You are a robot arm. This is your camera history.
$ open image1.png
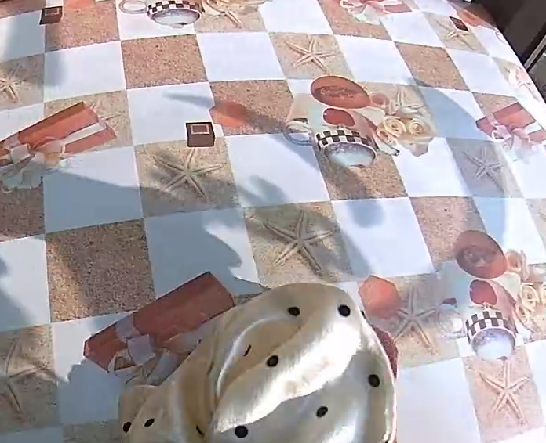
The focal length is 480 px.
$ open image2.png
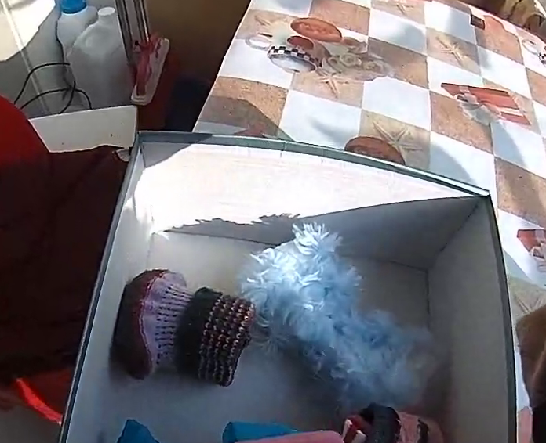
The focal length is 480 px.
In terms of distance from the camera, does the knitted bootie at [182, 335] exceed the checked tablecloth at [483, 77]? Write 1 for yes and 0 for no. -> 0
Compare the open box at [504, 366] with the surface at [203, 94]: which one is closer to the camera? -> The open box at [504, 366]
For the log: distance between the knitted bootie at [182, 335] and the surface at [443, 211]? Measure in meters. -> 0.171 m
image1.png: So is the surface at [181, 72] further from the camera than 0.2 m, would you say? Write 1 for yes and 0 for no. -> 1
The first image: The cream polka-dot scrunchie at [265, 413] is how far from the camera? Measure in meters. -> 0.081 m
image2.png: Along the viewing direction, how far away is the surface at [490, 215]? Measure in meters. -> 0.256 m
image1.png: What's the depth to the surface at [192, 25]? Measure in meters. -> 0.414 m
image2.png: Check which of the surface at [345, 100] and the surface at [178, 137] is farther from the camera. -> The surface at [345, 100]
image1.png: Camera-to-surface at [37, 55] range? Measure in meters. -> 0.368 m
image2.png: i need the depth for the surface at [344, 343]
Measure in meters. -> 0.261 m
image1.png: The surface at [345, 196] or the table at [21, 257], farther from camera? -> The surface at [345, 196]
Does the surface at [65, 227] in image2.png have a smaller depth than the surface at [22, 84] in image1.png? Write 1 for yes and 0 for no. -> 0
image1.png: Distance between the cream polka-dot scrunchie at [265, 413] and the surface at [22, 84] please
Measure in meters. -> 0.368 m
